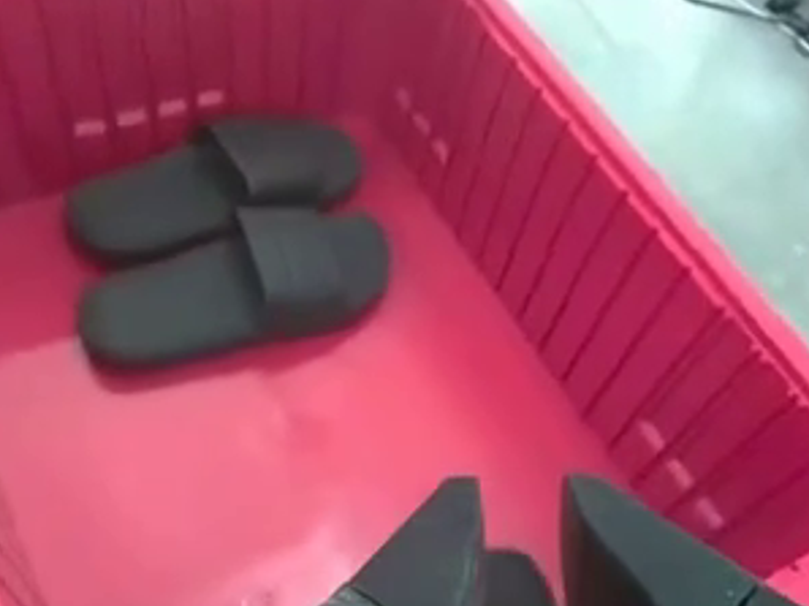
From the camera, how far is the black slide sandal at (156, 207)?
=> ~67.6 centimetres
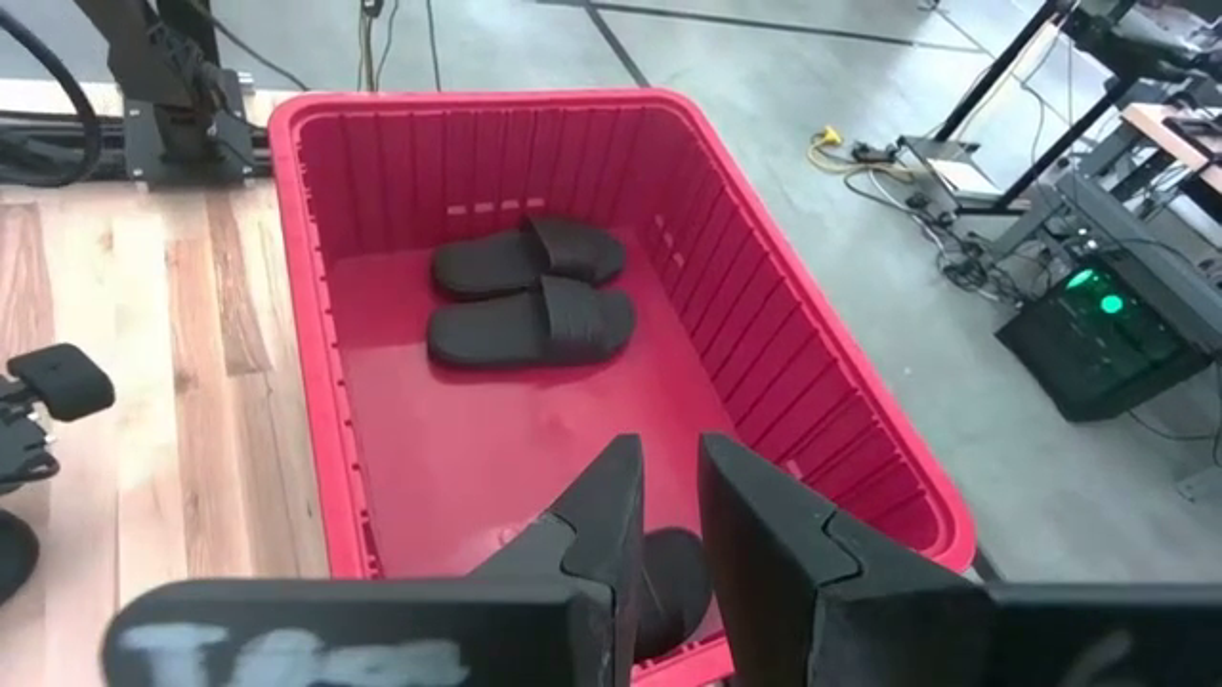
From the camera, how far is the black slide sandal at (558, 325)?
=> ~66.5 centimetres
